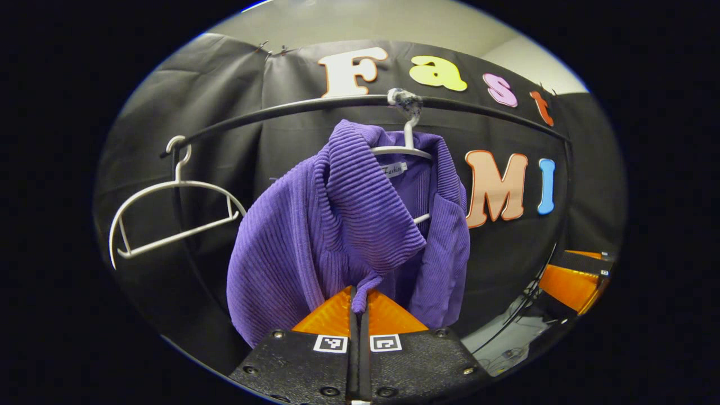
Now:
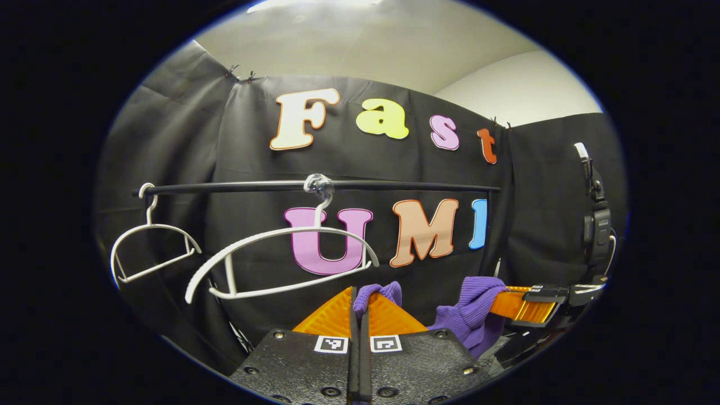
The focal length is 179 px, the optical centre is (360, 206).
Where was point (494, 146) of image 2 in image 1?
[547, 109]
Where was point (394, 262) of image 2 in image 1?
[467, 222]
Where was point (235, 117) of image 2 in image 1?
[277, 82]
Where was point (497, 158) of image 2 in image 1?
[553, 121]
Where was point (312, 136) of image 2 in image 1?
[366, 88]
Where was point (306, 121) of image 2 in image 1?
[357, 76]
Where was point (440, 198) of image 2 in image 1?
[510, 152]
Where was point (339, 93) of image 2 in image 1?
[385, 51]
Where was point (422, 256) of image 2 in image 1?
[494, 217]
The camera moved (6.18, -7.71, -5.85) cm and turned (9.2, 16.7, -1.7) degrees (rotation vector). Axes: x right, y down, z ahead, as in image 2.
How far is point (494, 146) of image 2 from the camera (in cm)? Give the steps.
Match in image 1: (547, 109)
Lens distortion: too large to triangulate
Depth by eye ≈ 77.0 cm
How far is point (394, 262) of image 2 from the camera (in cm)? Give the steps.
Match in image 1: (467, 222)
Lens distortion: too large to triangulate
Depth by eye ≈ 63.3 cm
